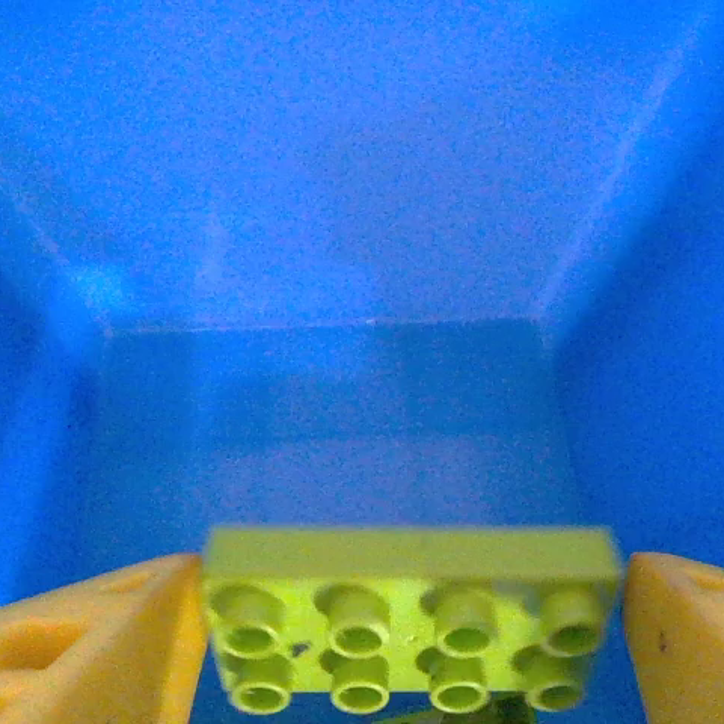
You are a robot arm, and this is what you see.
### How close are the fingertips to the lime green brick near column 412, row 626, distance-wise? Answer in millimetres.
7 mm

